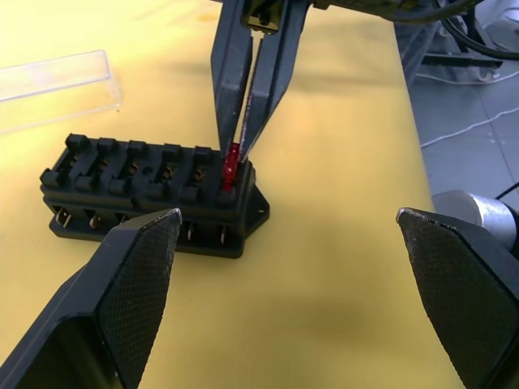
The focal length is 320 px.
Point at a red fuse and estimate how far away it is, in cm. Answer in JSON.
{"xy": [231, 164], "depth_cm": 13.8}
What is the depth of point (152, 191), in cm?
13.2
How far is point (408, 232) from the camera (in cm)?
9.7
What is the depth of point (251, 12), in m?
0.130
